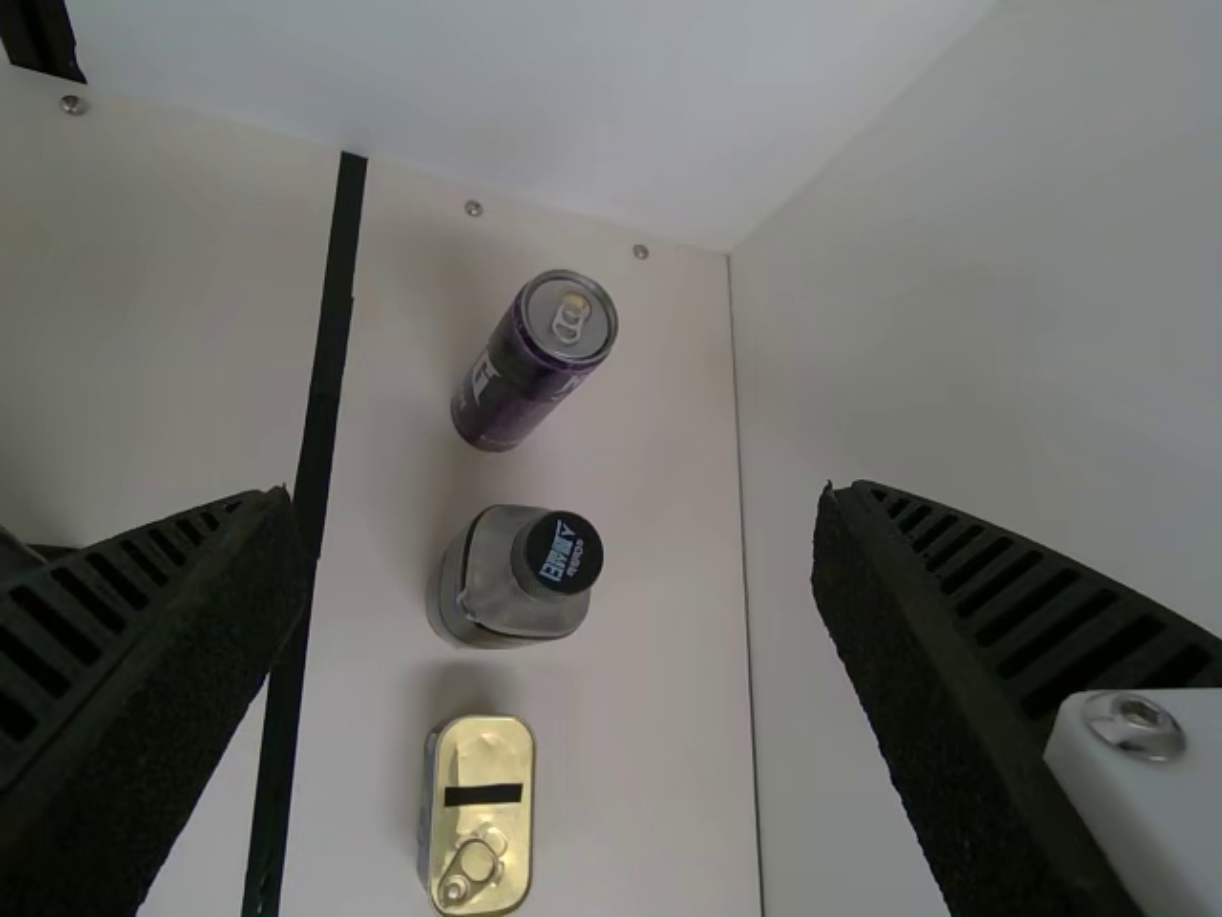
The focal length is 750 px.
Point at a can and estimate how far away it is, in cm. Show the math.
Location: (558, 329)
Endpoints: (496, 325), (566, 396)
Apparent size = sqrt((566 - 496)**2 + (396 - 325)**2) = 100 px
True size ~ 5.4 cm
Distance = focal length * true size / apparent size = 750 * 5.4 / 100 = 40.5 cm
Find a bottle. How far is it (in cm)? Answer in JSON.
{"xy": [510, 583], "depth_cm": 35.0}
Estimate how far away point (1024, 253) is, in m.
0.39
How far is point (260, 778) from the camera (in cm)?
40.3
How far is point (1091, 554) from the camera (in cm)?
33.3
